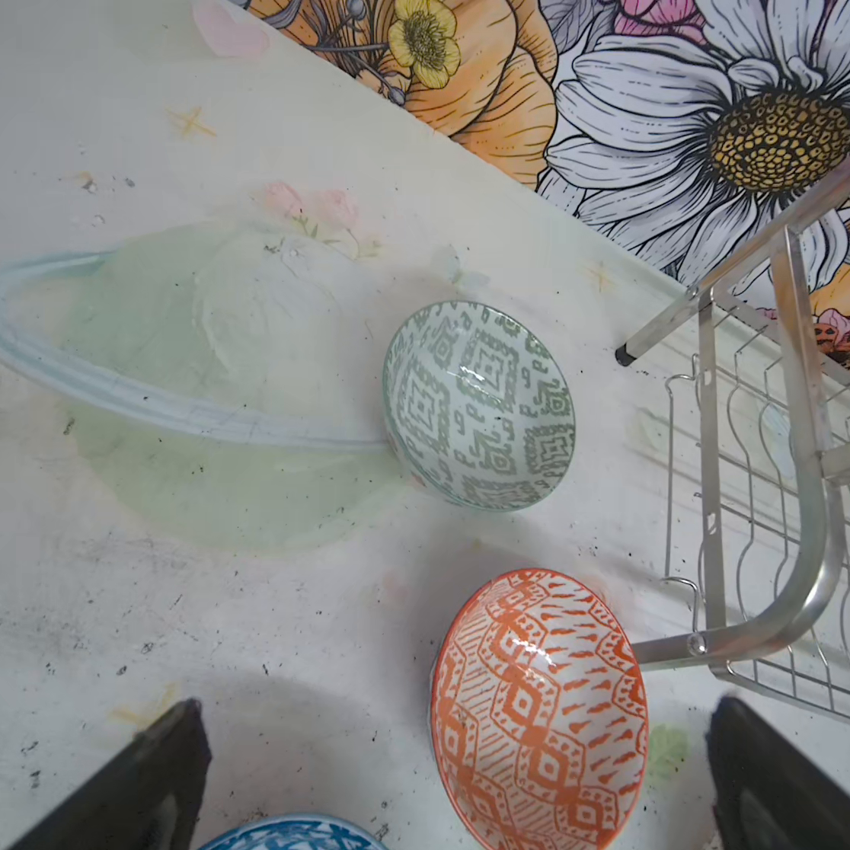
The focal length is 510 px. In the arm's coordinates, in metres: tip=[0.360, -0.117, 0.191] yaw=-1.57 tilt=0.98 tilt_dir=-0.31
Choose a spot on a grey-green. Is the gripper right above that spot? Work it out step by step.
Grey-green: pixel (480, 404)
Where the gripper would land: (290, 718)
Gap right in the image ≈ 0.093 m
Gap up in the image ≈ 0.170 m
Image right, in the arm's axes = (cos(yaw), sin(yaw)) = (cos(-1.57), sin(-1.57)) = (0.001, -1.000)
Image up, in the arm's axes = (-sin(yaw), cos(yaw)) = (1.000, 0.001)
Move = gap right * image right + gap up * image up = 0.093 * (0.001, -1.000) + 0.170 * (1.000, 0.001) = (0.170, -0.093) m
Goal = tip + move = (0.360, -0.117) + (0.170, -0.093) = (0.530, -0.210) m
Length of the move = sqrt(0.170^2 + (-0.093)^2) = 0.194 m
Lined up (within 0.02 m)? 0.194 >= 0.02, so no
